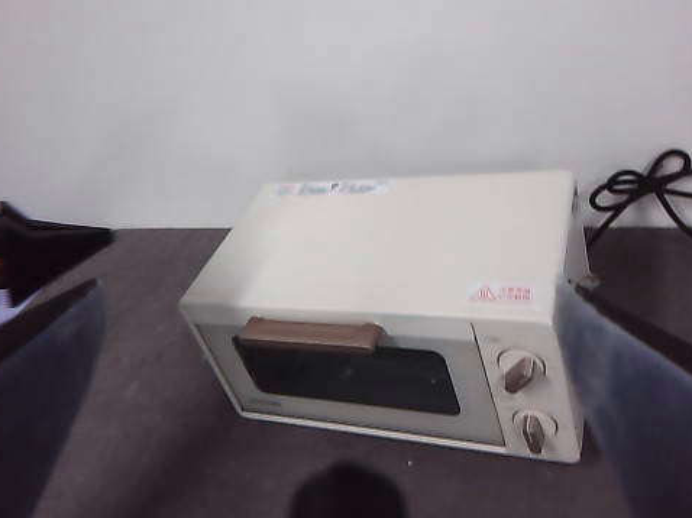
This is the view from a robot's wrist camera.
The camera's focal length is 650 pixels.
Which way is the oven from the hand, and how far along each of the hand's axes? Report lengths in centimetres. Use a full sentence.
Answer: Measured from the fingertips in the gripper frame, the oven lies 5.3 cm right, 23.4 cm down and 35.9 cm forward.
